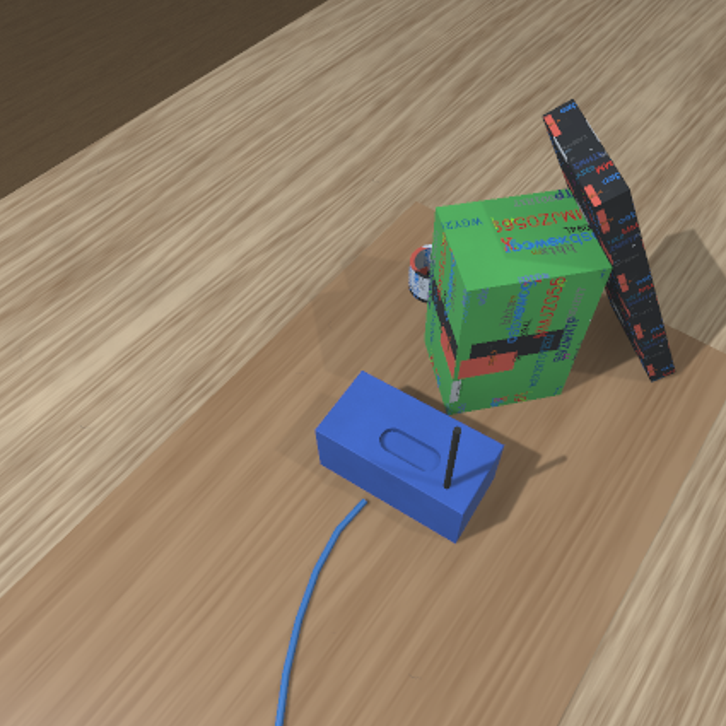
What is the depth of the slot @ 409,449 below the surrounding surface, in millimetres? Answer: 5 mm
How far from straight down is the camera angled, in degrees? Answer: 35 degrees
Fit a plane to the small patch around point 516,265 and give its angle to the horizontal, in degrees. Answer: 0 degrees
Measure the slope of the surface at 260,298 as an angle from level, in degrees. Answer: 0 degrees
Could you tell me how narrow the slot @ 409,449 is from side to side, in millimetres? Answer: 17 mm
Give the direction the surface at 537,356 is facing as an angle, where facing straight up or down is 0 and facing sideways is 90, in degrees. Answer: 90 degrees
